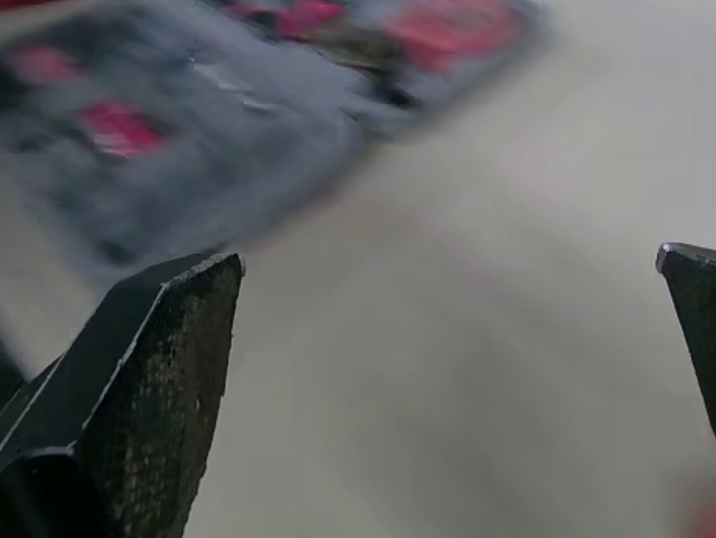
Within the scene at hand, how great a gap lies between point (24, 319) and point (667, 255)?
0.212 m

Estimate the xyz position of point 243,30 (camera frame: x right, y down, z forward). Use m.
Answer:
(-0.058, -0.120, 0.303)

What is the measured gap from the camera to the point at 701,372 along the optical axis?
8.8 cm

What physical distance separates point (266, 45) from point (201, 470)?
24.8cm

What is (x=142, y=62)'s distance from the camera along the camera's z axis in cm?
30.1

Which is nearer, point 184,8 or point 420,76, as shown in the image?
point 420,76

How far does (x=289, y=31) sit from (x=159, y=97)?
0.234 feet

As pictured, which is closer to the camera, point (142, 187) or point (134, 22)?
point (142, 187)

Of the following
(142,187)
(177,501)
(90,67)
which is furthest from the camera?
(90,67)

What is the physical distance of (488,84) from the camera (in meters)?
0.280

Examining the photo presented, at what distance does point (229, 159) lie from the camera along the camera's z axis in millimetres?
254

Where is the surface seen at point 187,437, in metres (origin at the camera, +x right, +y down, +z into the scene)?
(-0.021, 0.021, 0.078)

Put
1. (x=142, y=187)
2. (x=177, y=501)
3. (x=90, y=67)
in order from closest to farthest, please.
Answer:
(x=177, y=501), (x=142, y=187), (x=90, y=67)

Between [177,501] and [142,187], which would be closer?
[177,501]

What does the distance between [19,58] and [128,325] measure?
30.4 cm

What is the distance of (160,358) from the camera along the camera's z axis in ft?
0.232

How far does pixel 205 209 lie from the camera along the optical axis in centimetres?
23.3

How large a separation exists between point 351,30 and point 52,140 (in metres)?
0.146

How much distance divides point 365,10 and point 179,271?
26.9 cm

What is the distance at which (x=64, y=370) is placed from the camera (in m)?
0.064

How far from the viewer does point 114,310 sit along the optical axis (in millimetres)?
70

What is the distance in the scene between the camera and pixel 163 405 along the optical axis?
0.233 ft

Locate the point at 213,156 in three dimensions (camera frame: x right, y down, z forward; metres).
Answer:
(-0.060, -0.047, 0.255)
